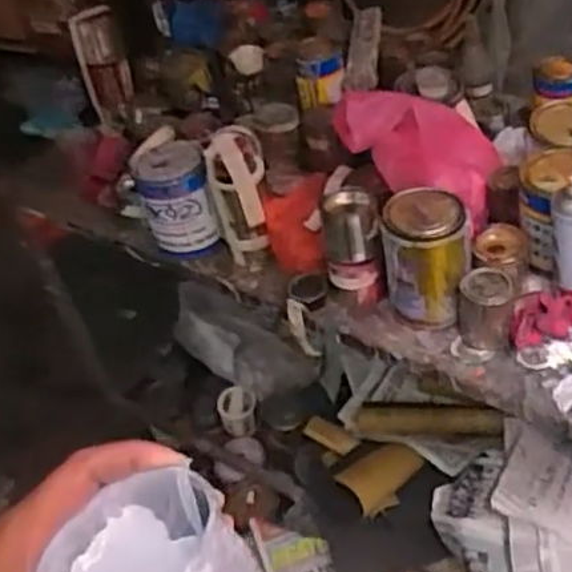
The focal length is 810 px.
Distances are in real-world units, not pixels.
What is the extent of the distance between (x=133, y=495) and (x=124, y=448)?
23 mm

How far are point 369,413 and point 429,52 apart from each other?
2.195ft

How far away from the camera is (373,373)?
154.1 centimetres

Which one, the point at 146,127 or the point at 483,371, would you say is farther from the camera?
the point at 146,127

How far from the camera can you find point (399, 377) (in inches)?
58.57

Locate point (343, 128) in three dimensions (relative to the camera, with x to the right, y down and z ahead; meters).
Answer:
(0.074, -0.198, 1.008)

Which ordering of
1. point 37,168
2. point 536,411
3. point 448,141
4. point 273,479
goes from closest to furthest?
point 536,411, point 448,141, point 37,168, point 273,479

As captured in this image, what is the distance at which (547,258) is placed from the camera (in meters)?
1.00

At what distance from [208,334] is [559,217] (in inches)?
36.84

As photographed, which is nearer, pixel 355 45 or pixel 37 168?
pixel 355 45

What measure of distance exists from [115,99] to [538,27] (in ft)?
2.50

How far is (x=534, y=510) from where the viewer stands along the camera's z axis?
1.22 m

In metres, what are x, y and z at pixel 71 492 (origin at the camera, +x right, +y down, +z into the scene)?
(-0.092, 0.090, 0.381)

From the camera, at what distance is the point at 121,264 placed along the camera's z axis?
60.68 inches

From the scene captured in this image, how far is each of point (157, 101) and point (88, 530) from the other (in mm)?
1115

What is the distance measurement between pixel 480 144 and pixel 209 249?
1.337ft

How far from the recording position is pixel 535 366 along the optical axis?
3.090 feet

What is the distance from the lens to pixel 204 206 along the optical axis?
1127mm

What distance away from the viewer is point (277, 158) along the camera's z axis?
121.1 cm

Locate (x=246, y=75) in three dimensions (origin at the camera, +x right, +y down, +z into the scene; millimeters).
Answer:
(-59, -338, 1312)

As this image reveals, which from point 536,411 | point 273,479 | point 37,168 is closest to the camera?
point 536,411

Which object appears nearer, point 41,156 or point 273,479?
point 41,156

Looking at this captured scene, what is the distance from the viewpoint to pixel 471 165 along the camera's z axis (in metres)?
1.04
